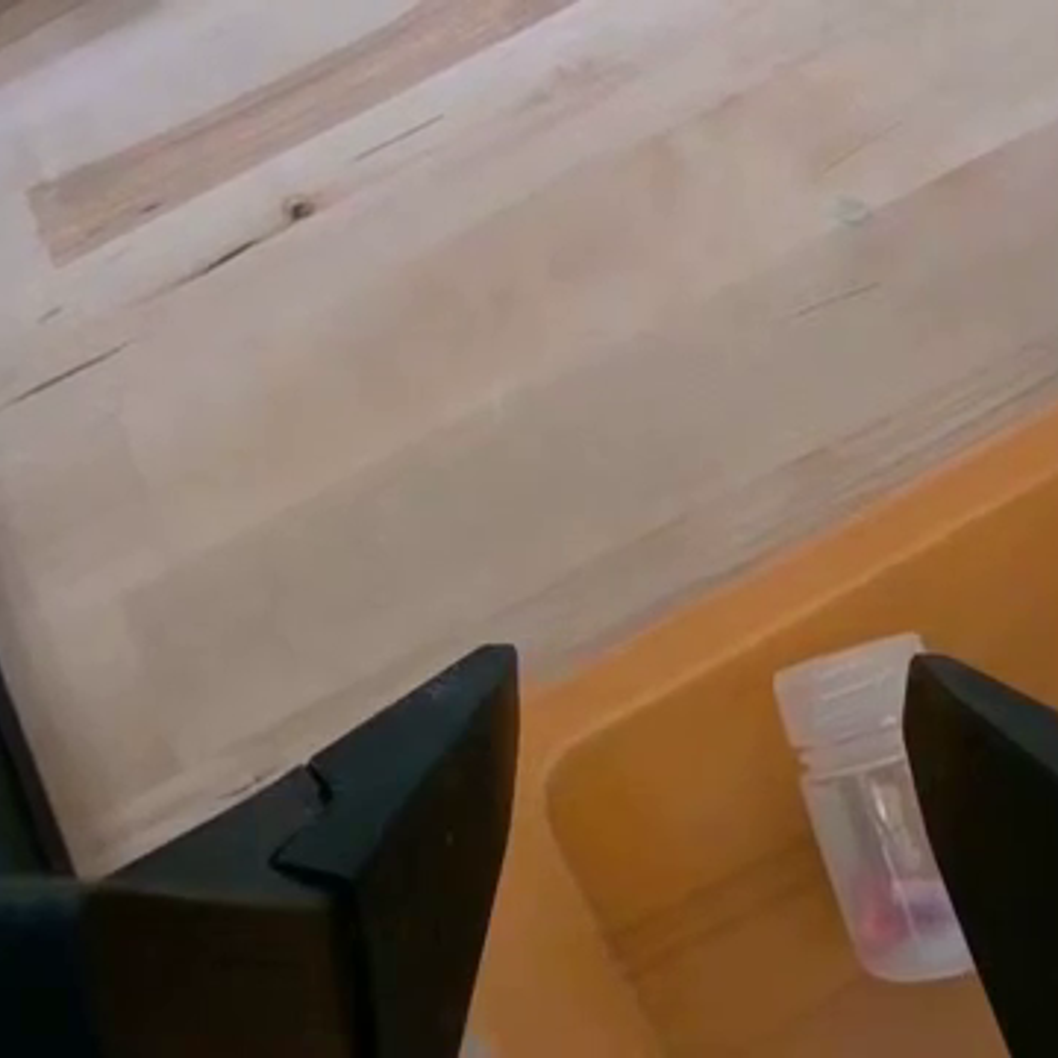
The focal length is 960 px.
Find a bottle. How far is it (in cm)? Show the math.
Position in the image: (844, 689)
Edge pixels: (846, 653), (897, 978)
Size in the image = √((897 − 846)² + (978 − 653)²) = 329 px
Actual size ≈ 6.3 cm
Distance from the camera = focal length × actual size / size in the image = 960 × 6.3 / 329 = 18.4 cm
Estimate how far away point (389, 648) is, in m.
0.224
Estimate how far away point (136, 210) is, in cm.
24.6
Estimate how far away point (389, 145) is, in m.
0.243
